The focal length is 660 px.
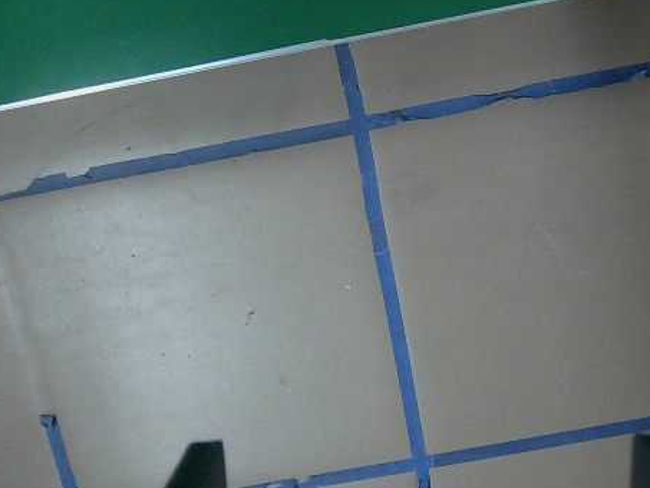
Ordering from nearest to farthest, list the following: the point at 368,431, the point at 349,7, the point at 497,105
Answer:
the point at 349,7 < the point at 497,105 < the point at 368,431

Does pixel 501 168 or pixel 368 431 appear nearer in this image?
pixel 501 168

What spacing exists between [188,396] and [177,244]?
10.9 cm

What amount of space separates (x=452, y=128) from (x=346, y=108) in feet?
0.227

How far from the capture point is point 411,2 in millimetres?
332

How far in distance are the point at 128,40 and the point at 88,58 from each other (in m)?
0.023

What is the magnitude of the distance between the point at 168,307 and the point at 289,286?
0.272 feet

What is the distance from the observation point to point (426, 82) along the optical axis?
412 mm

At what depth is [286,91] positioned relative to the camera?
419 millimetres

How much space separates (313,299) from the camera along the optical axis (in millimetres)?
452

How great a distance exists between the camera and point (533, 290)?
17.34 inches

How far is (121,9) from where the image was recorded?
0.338 m

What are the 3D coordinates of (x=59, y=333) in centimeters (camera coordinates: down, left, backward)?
(6.0, 17.9, -46.9)

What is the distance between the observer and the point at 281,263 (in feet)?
1.467

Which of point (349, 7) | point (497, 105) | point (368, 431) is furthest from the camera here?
point (368, 431)

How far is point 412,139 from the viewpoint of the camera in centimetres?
42.1

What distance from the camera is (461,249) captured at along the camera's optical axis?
0.437 metres

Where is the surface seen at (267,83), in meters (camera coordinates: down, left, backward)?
(-0.101, 0.036, -0.419)

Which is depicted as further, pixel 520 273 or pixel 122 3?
pixel 520 273

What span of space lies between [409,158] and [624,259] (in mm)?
160

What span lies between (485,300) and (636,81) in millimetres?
172

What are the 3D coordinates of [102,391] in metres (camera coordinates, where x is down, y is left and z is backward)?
(0.101, 0.153, -0.478)

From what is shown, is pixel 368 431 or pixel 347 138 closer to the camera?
pixel 347 138
